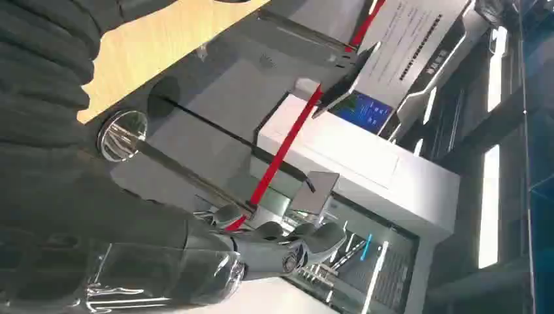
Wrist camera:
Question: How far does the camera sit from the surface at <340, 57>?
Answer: ~61.2 in.

